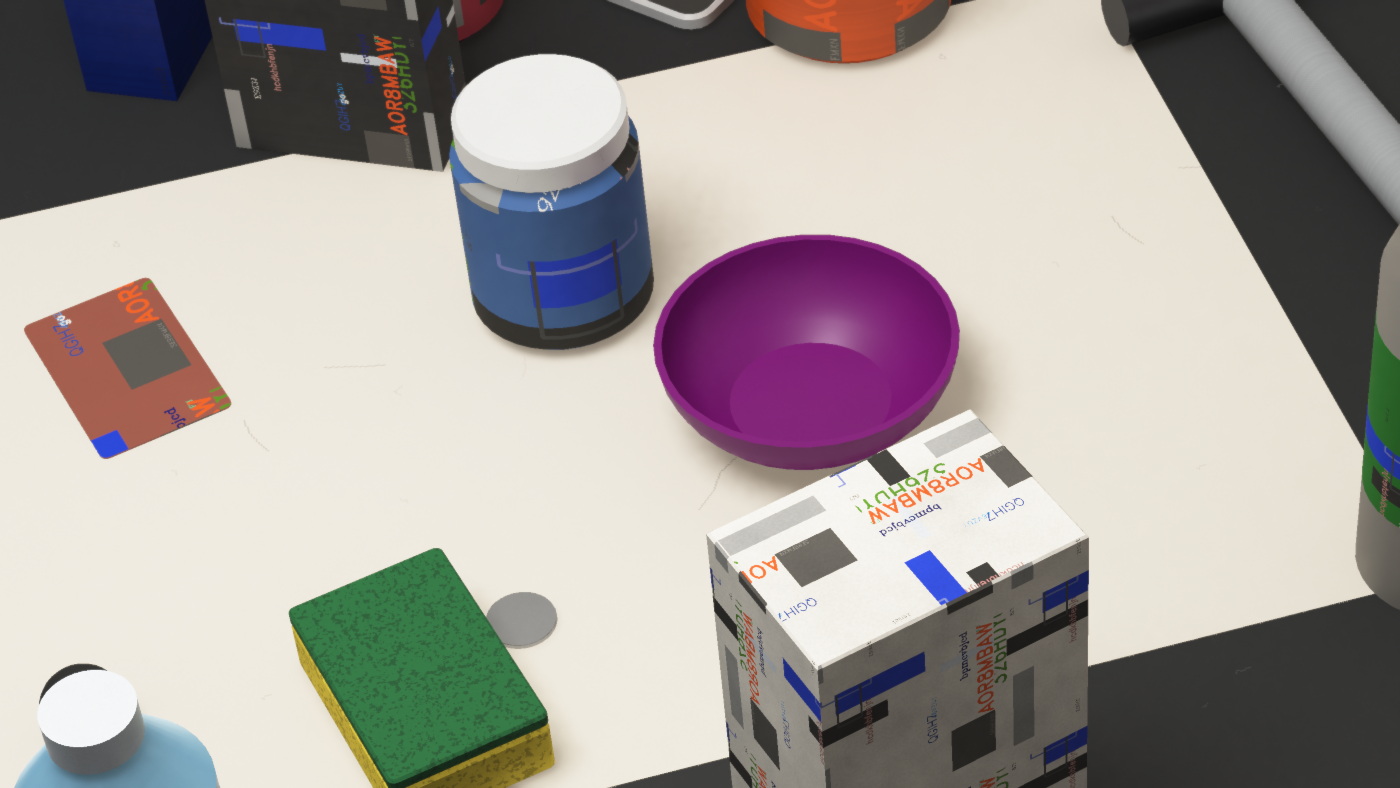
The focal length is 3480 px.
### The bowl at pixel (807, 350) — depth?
around 1.32 m

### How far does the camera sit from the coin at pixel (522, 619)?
around 1.23 m

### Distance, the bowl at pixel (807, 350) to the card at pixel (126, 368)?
around 0.26 m

